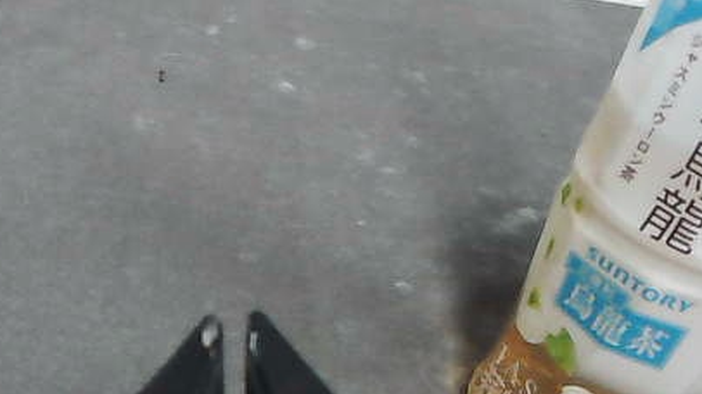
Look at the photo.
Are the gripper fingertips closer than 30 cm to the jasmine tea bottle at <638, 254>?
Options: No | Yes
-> Yes
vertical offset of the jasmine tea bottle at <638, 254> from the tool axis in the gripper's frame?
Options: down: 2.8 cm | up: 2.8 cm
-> down: 2.8 cm
